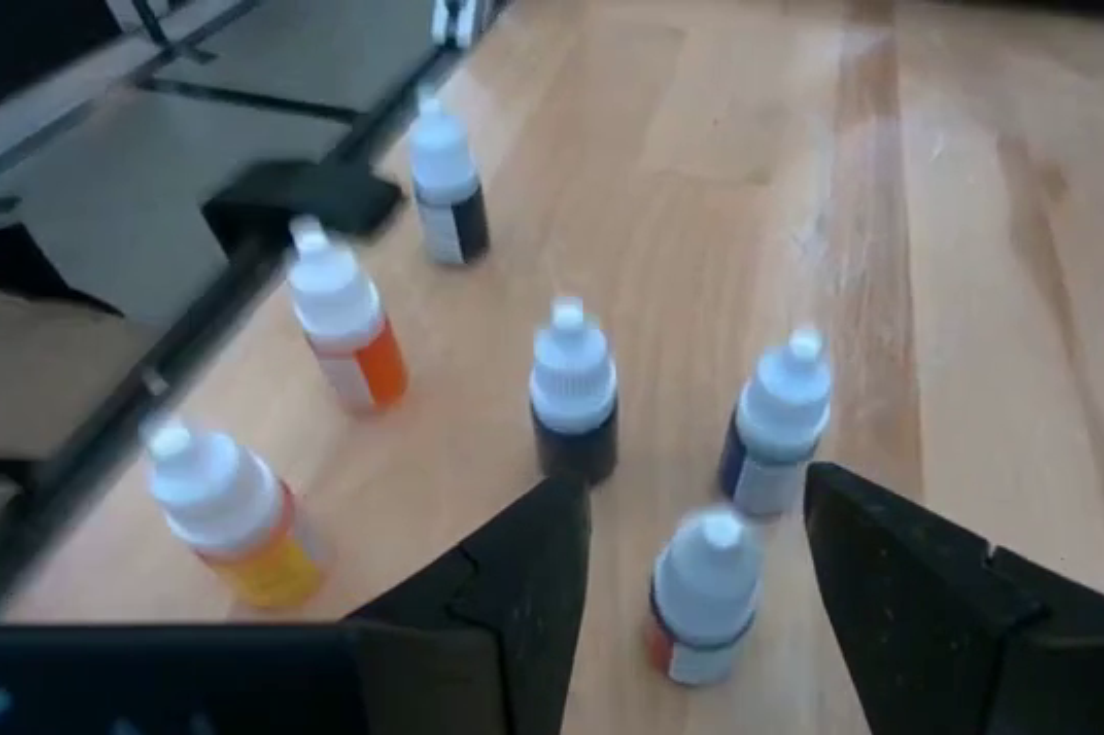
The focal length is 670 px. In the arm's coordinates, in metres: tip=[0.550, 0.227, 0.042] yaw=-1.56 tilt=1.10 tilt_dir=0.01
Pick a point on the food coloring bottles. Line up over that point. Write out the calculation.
Food coloring bottles: at (571, 392)
Going straight down, the gripper lands at: (684, 594)
Offset right in the picture ≈ -0.023 m
Offset up in the picture ≈ 0.026 m
Picture right, in the arm's axes = (cos(yaw), sin(yaw)) = (cos(-1.56), sin(-1.56)) = (0.011, -1.000)
Picture up, in the arm's axes = (-sin(yaw), cos(yaw)) = (1.000, 0.011)
Move = offset right × picture right + offset up × picture up = -0.023 × (0.011, -1.000) + 0.026 × (1.000, 0.011) = (0.026, 0.023) m
Target = tip + move = (0.550, 0.227) + (0.026, 0.023) = (0.576, 0.250) m
Length of the move = √(0.026² + 0.023²) = 0.035 m
Lined up before the move (within 0.02 m)? 0.035 ≥ 0.02, so no
